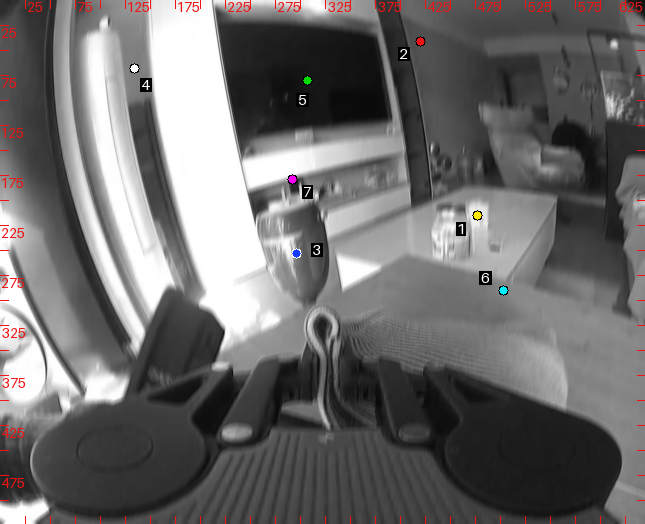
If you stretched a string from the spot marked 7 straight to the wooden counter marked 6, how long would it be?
about 2.18 metres
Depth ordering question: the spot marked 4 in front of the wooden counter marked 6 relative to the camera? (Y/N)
N
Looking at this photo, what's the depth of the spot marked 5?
about 2.05 metres
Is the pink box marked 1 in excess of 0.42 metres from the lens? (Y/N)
Y
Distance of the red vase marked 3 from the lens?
about 1.10 metres
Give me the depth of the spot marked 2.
about 2.75 metres
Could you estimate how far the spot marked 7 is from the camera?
about 2.36 metres
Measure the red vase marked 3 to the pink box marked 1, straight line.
about 0.67 metres
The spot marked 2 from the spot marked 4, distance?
about 3.17 metres
